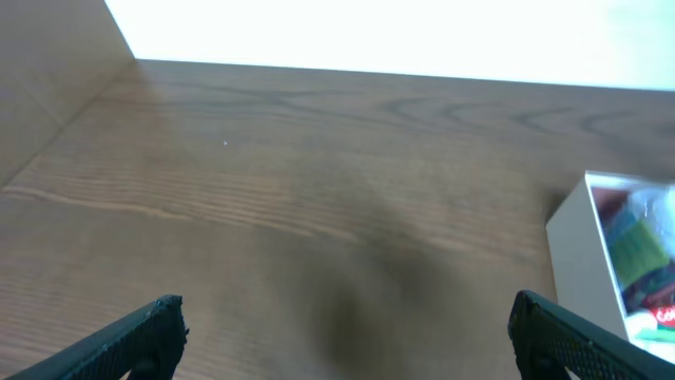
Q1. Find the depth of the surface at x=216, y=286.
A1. ~37.0 cm.

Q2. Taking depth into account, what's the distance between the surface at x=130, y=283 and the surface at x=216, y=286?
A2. ~9.9 cm.

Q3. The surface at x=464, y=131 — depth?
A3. ~50.9 cm.

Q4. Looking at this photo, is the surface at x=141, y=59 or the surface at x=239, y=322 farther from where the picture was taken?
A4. The surface at x=141, y=59.

